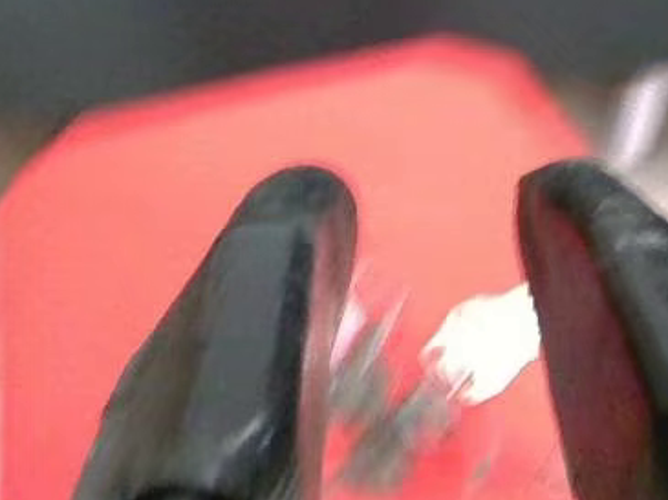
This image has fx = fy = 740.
What's the depth to the keys seen at x=388, y=442 (meters)? Reply in plain English.
From the lens, the keys seen at x=388, y=442 are about 0.244 m away.
the surface at x=92, y=136 vs the surface at x=339, y=456, which is further away
Reply in plain English.
For the surface at x=92, y=136 versus the surface at x=339, y=456, the deeper object is the surface at x=92, y=136.
Checking: how far is the surface at x=482, y=114 from my camera right now (meters)? Reply in plain English.
Relative to the camera, the surface at x=482, y=114 sits at a depth of 0.365 m.
camera to the surface at x=615, y=317 distance pls
I need it in meters. Reply in plain English.
The camera's distance to the surface at x=615, y=317 comes out to 0.063 m.
What distance is there between the surface at x=416, y=317 and the keys seen at x=388, y=442 (meters)? Reply in plain English.
The Euclidean distance from the surface at x=416, y=317 to the keys seen at x=388, y=442 measures 0.051 m.
Which is farther out, the surface at x=416, y=317 or the surface at x=506, y=123? Reply in plain English.
Seen from the camera, of the surface at x=416, y=317 and the surface at x=506, y=123 the further one is the surface at x=506, y=123.
Along the viewing direction, how far away is the surface at x=357, y=493 (meters)? Reply in plain English.
The estimated depth of the surface at x=357, y=493 from the camera is 0.236 m.
